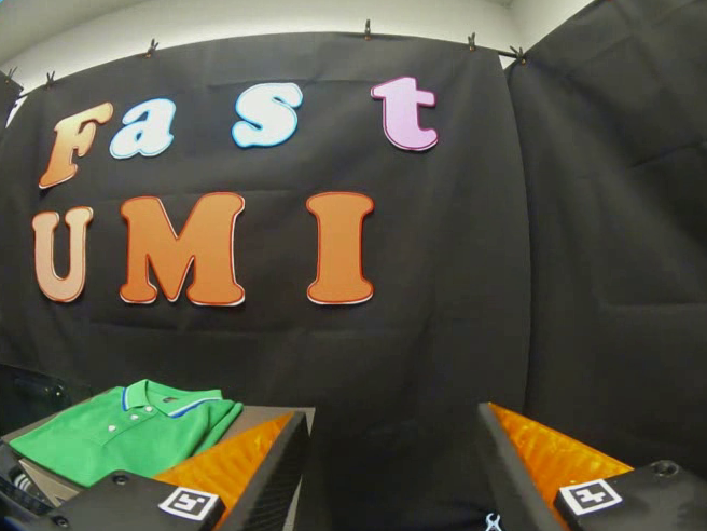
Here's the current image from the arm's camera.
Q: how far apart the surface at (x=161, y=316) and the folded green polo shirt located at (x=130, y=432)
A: 25 inches.
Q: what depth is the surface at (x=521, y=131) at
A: 47 inches.
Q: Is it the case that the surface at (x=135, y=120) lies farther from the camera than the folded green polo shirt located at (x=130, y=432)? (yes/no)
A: Yes.
